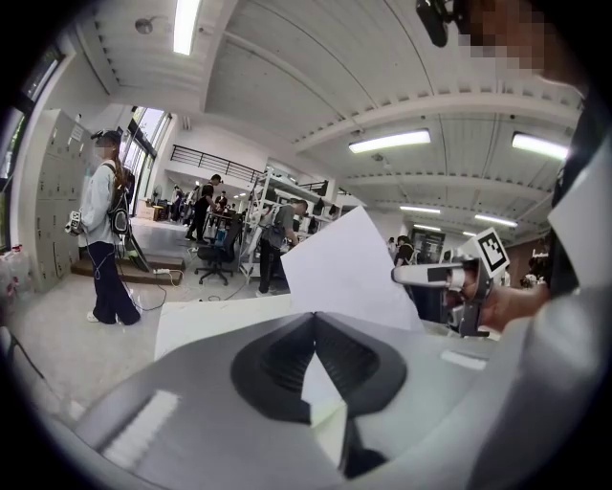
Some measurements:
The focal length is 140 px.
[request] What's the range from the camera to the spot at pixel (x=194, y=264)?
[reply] 226.4 cm
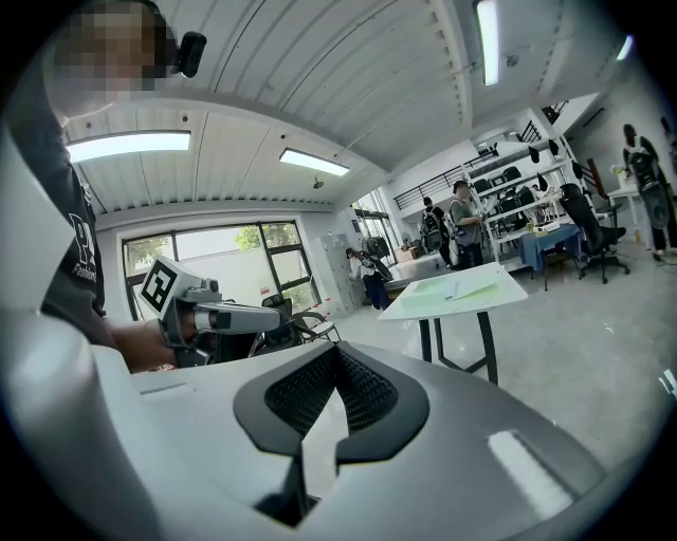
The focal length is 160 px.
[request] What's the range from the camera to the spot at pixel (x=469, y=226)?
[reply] 190.0 cm
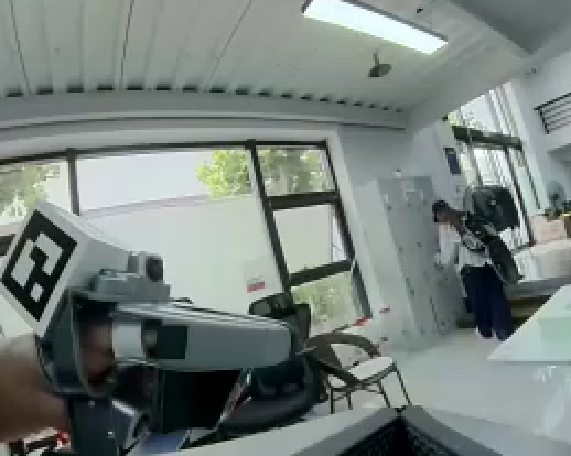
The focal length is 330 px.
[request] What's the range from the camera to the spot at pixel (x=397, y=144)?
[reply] 422.4 cm
